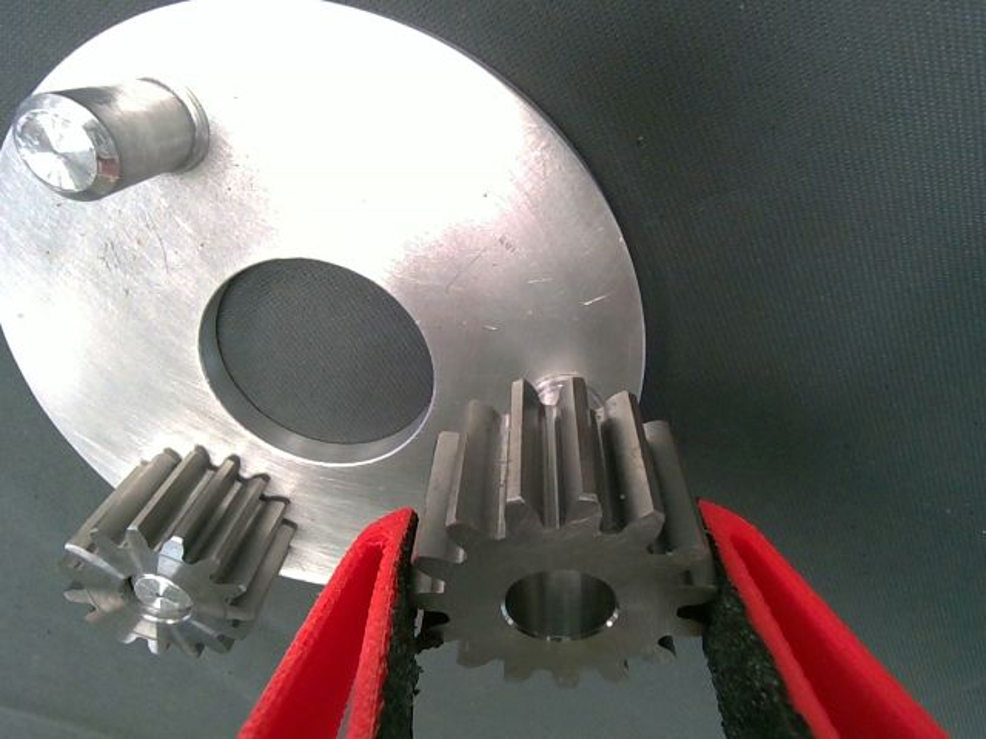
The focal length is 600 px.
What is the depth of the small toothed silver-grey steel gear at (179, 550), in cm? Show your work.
Actual size ≈ 4.6 cm
Endpoints: (124, 640), (236, 458)
Size in the image = sqrt((236 - 124)^2 + (640 - 458)^2) = 214 px
Depth = focal length * actual size / size in the image = 600 * 4.6 / 214 = 12.9 cm
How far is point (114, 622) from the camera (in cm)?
12.8
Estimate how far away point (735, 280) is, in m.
0.115
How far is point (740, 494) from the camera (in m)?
0.143
